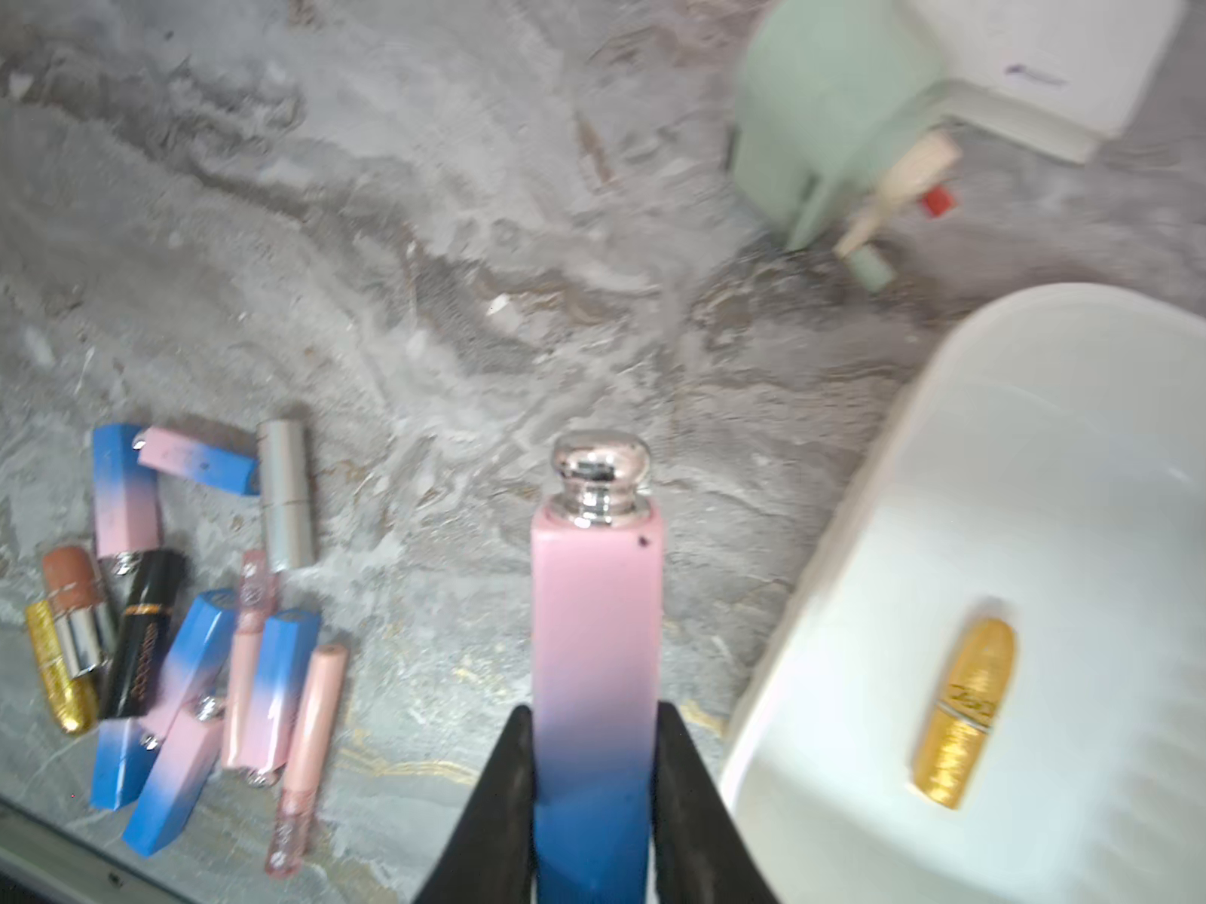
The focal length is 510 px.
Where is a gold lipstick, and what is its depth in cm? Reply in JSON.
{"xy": [967, 705], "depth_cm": 21.4}
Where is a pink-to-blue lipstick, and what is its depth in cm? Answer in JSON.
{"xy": [595, 626], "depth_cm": 7.3}
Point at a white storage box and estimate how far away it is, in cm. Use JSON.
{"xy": [1116, 468], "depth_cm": 22.6}
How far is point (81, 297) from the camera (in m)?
0.326
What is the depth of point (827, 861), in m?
0.224
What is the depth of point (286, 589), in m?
0.283
